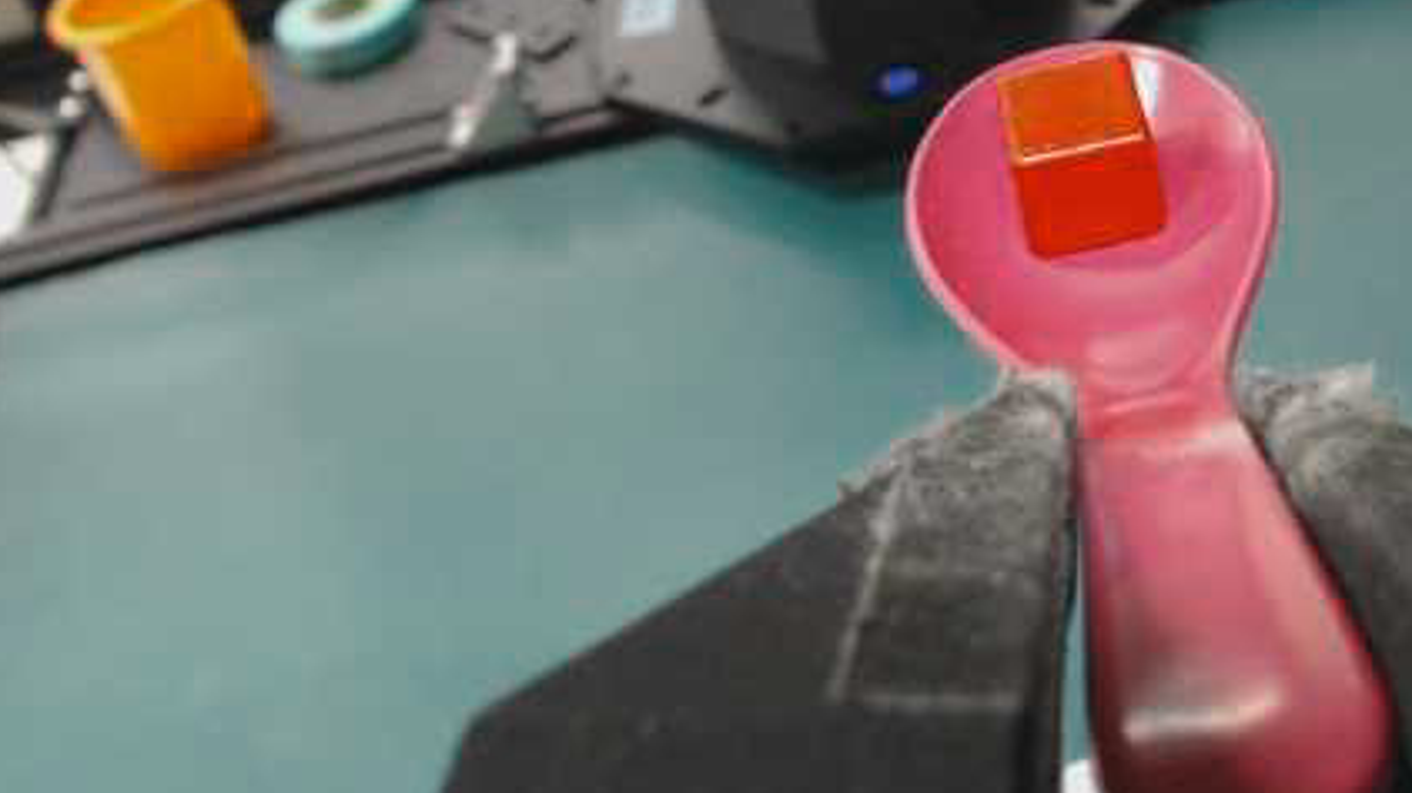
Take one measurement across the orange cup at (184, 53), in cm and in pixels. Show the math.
Actual span ≈ 5.0 cm
Edges: (95, 81), (242, 35)
Apparent span = √((242 − 95)² + (81 − 35)²) = 154 px
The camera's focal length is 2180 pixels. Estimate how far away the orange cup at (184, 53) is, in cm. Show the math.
Depth = focal length × actual span ÷ apparent span = 2180 × 5.0 ÷ 154 = 70.8 cm
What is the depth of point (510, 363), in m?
0.615
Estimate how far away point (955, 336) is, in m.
0.586
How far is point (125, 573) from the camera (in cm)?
57.6
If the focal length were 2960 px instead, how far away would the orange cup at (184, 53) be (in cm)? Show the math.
Depth = focal length × actual span ÷ apparent span = 2960 × 5.0 ÷ 154 = 96.1 cm
